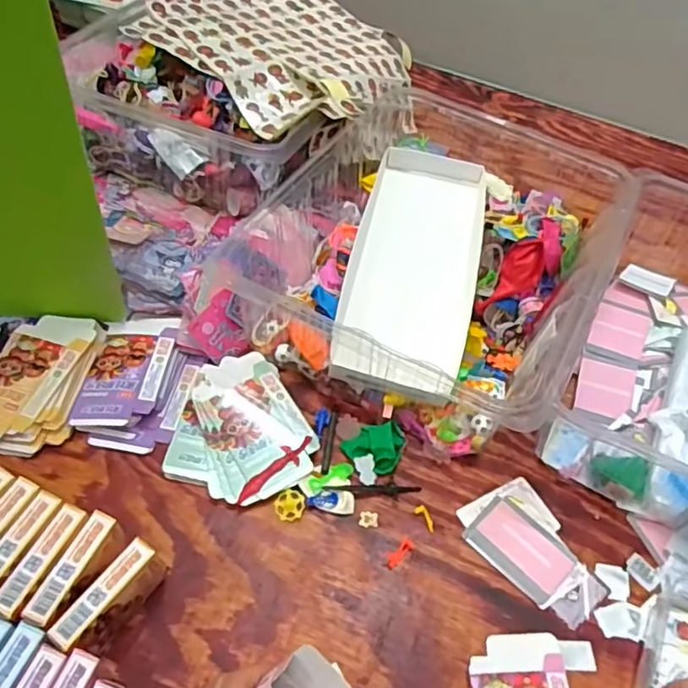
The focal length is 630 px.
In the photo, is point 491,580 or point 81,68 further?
point 81,68

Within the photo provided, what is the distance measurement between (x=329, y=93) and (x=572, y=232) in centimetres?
35.9

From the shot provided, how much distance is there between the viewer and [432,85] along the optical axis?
3.824ft

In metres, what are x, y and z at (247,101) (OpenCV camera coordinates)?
(-0.130, -0.324, 0.839)

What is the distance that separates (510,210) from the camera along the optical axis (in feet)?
2.698

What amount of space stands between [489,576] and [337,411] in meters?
0.228

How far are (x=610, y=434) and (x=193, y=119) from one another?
26.00 inches

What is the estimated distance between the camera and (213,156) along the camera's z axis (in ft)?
2.566

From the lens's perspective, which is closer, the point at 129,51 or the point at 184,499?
the point at 184,499

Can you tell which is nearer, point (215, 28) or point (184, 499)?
point (184, 499)

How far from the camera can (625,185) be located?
0.774 m

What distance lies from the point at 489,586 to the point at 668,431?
26.2cm

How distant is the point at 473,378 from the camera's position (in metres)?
0.704

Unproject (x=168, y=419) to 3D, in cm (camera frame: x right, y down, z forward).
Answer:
(-18.6, 8.0, 66.3)

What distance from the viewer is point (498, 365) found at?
0.725 metres

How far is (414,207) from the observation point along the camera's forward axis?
0.833 metres

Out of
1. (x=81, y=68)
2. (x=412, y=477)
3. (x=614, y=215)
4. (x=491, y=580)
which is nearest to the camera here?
(x=491, y=580)

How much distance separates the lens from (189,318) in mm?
700

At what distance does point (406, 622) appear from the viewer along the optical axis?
0.560 metres

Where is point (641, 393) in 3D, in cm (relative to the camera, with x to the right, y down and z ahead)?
(34.7, 5.8, 72.8)

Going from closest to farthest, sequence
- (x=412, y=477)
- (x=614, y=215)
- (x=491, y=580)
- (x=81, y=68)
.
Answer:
(x=491, y=580)
(x=412, y=477)
(x=614, y=215)
(x=81, y=68)

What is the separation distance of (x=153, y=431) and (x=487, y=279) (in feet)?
1.414

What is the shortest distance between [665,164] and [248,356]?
33.72 inches
